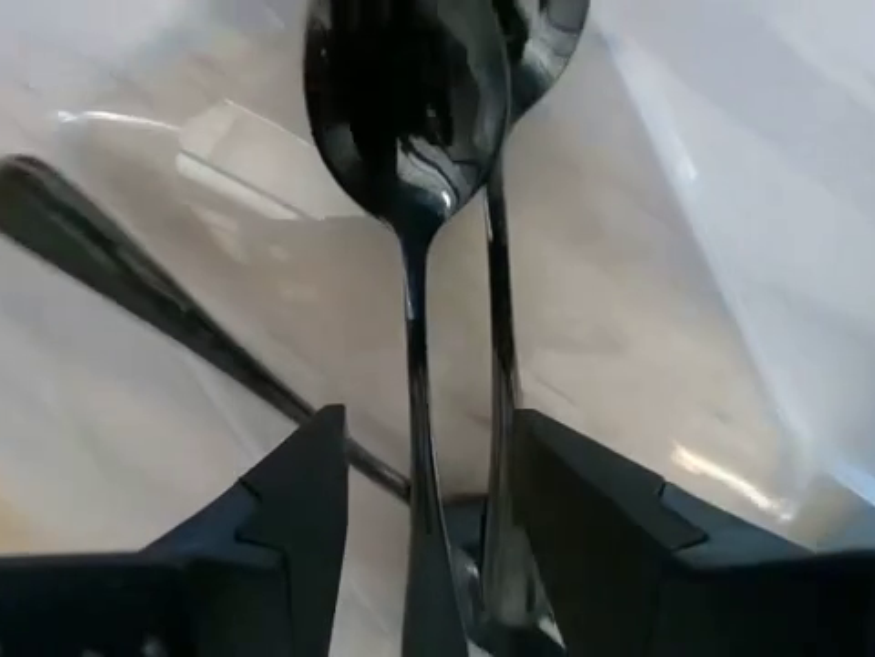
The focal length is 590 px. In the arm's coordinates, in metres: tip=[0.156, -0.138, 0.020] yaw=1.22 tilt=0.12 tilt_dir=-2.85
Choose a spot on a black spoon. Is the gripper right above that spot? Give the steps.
Black spoon: pixel (405, 75)
Spot straight below the gripper: (444, 373)
Offset right in the picture ≈ -0.009 m
Offset up in the picture ≈ 0.062 m
Picture right, in the arm's axes = (cos(yaw), sin(yaw)) = (cos(1.22), sin(1.22)) = (0.344, 0.939)
Picture up, in the arm's axes = (-sin(yaw), cos(yaw)) = (-0.939, 0.344)
Move = offset right · picture right + offset up · picture up = -0.009 · (0.344, 0.939) + 0.062 · (-0.939, 0.344) = (-0.061, 0.013) m
Target = tip + move = (0.156, -0.138) + (-0.061, 0.013) = (0.095, -0.125) m
Distance to move = √((-0.061)² + 0.013²) = 0.062 m
Lined up (within 0.02 m)? 0.062 ≥ 0.02, so no
